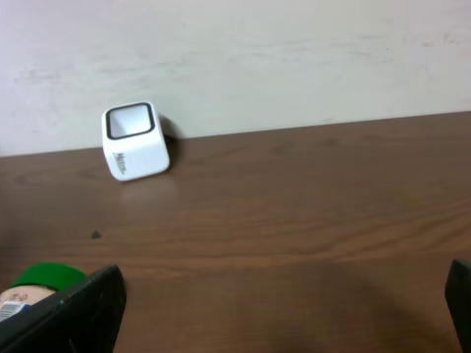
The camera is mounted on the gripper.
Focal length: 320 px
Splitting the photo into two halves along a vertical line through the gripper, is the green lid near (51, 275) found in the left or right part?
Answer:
left
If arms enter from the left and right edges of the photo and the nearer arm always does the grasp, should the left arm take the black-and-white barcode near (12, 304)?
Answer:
yes
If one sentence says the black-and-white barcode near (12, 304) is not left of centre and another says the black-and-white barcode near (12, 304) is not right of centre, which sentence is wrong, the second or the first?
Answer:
the first
